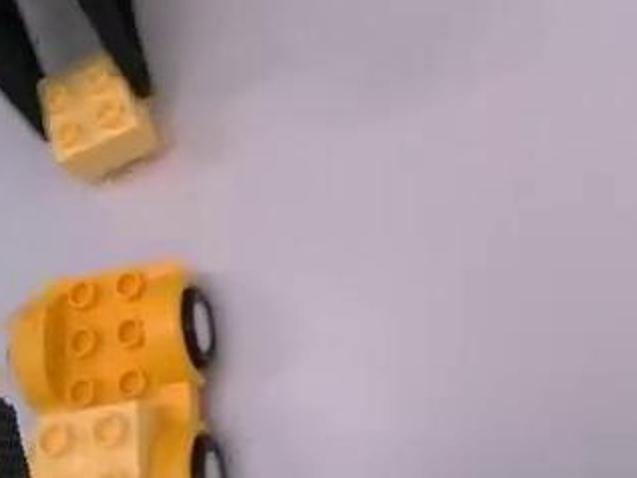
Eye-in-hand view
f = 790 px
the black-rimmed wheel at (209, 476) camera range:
0.239m.
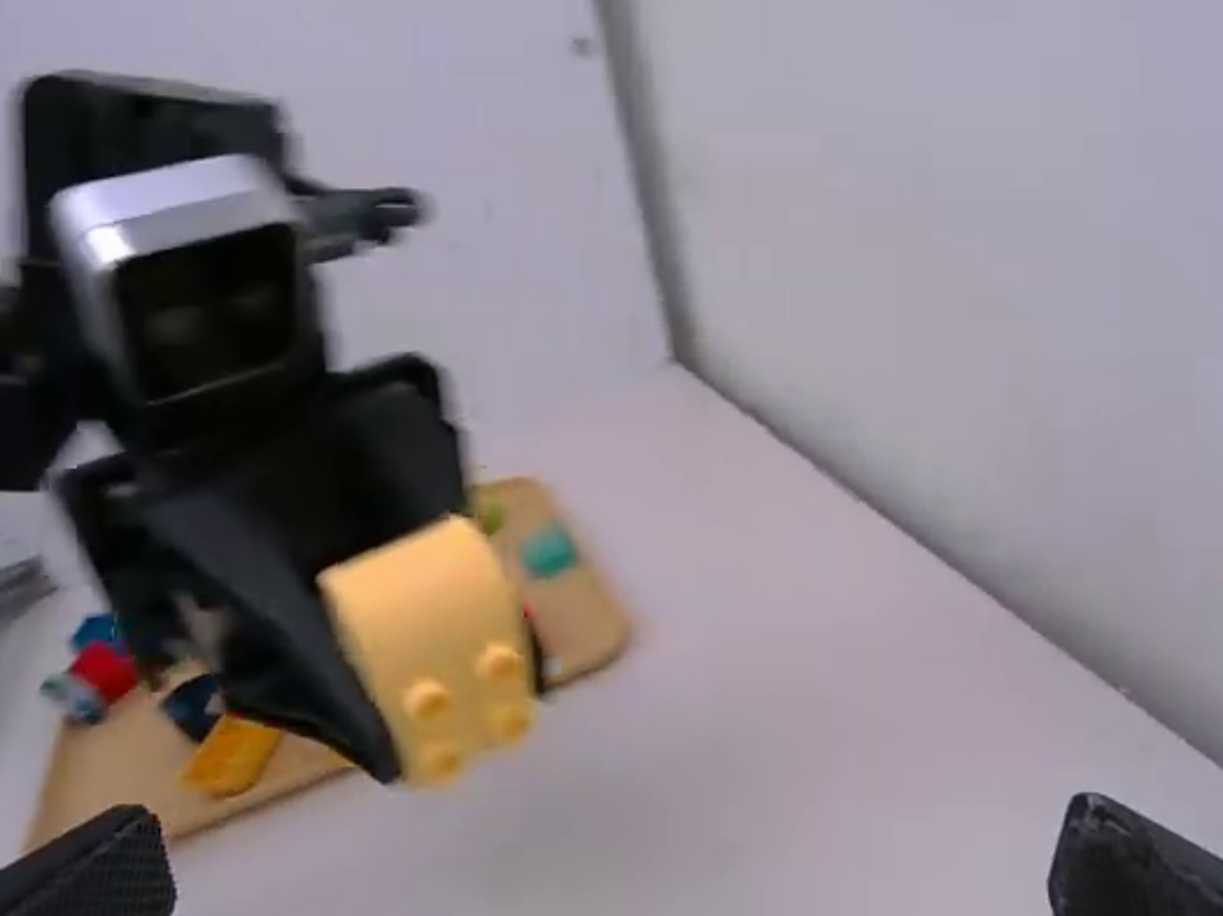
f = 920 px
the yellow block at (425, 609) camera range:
0.176m.
